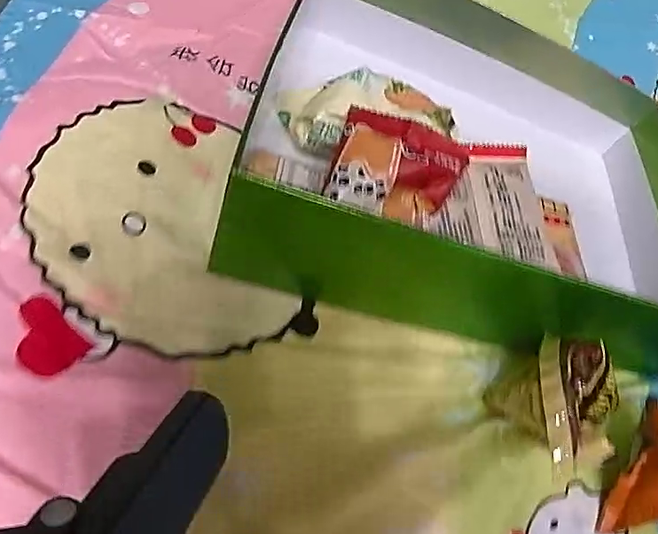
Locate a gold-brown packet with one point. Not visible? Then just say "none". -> [564, 390]
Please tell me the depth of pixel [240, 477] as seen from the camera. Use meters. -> 0.197 meters.
